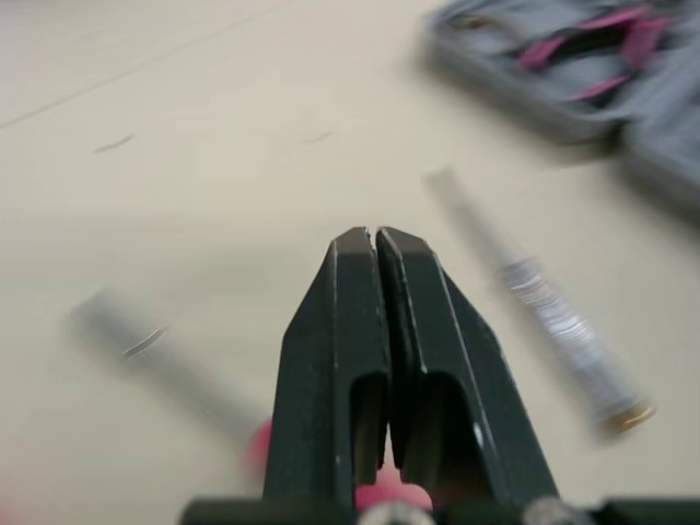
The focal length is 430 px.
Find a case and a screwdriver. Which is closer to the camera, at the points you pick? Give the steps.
Case: pixel (654, 109), depth ≈ 22.2 cm
Screwdriver: pixel (618, 405), depth ≈ 15.4 cm
Compare the depths: 15.4 < 22.2
Closer: screwdriver
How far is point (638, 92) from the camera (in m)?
0.230
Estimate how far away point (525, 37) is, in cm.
27.8
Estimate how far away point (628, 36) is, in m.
0.258
